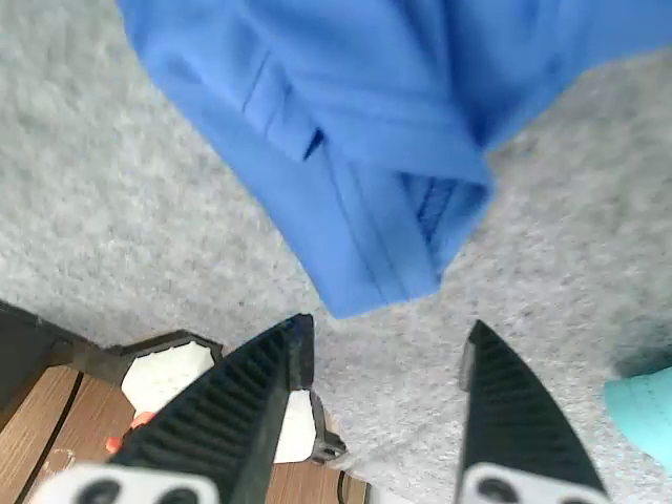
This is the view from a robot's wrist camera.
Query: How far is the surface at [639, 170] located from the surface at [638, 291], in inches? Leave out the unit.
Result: 2.0
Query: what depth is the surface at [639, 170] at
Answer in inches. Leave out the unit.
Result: 5.3
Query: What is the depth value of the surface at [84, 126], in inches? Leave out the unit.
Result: 6.2
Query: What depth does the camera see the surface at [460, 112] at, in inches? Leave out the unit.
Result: 5.0
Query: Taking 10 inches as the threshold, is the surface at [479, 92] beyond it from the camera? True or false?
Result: false
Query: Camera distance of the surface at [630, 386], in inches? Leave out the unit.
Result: 7.0
